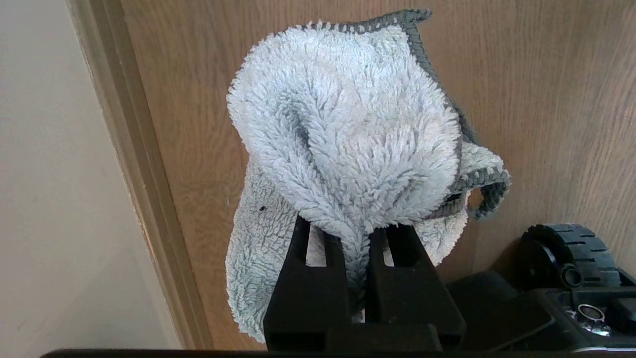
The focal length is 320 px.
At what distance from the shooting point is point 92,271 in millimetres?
370

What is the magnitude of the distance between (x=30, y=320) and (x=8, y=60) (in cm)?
23.2

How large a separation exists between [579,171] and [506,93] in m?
0.17

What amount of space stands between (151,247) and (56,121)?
0.22m

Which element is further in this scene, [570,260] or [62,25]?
[570,260]

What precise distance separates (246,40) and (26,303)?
1.167ft

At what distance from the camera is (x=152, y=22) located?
0.39m

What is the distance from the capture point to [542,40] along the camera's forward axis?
1.330ft

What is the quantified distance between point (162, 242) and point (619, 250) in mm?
738

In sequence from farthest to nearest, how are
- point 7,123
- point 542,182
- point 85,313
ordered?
point 542,182
point 85,313
point 7,123

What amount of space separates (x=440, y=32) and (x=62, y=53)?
1.397ft

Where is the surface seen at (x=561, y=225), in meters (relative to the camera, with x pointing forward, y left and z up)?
(0.463, -0.348, -0.059)

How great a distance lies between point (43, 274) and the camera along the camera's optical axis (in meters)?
0.31

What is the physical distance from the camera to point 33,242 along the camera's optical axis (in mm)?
297

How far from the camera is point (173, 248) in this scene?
513 millimetres

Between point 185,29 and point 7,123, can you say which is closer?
point 7,123

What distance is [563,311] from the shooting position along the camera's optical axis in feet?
1.11

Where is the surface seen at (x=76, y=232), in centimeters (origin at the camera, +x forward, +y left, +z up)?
(34.6, 26.3, -5.2)

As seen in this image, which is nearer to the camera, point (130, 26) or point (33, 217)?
point (33, 217)

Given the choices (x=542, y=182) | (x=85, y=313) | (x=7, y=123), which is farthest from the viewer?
(x=542, y=182)

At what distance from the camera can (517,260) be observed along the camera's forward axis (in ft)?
1.71

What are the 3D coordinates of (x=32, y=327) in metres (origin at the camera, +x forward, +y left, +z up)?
(0.300, 0.269, -0.134)

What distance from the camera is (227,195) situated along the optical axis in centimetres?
49.7
